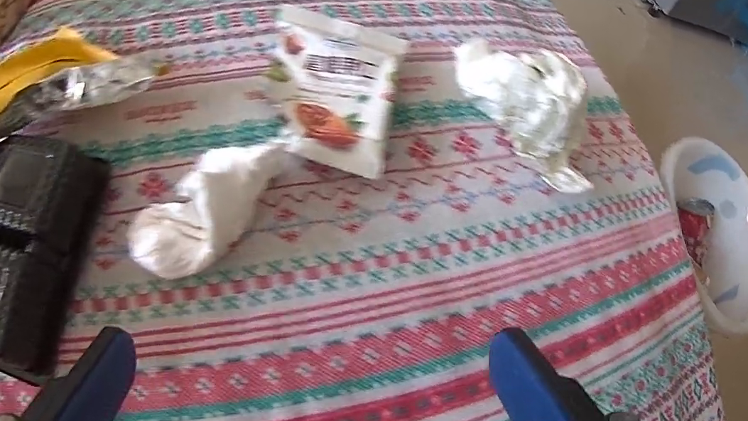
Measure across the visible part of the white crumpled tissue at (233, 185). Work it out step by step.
Physical span ≈ 7.9 cm
Endpoints: (142, 267), (283, 142)
Apparent span = √((283 − 142)² + (267 − 142)²) = 188 px
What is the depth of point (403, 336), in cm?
18.4
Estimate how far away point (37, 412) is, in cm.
6.9
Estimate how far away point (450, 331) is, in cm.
18.7
